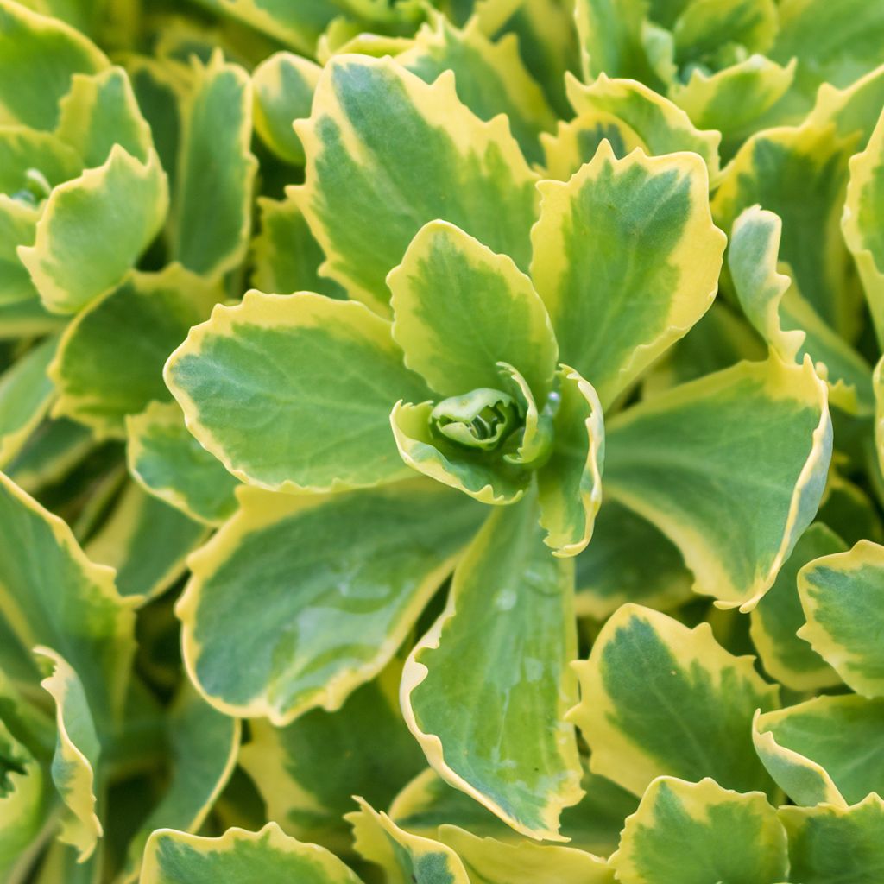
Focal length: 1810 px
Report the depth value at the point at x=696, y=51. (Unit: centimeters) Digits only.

26.5

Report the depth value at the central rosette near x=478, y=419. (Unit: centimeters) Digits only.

23.5

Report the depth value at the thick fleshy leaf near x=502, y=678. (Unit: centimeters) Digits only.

23.9

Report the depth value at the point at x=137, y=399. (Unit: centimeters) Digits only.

27.1

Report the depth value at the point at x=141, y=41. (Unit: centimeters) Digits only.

30.1

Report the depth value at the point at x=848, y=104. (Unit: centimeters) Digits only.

24.9

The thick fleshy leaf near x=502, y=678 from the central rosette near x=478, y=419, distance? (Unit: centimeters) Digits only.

3.4

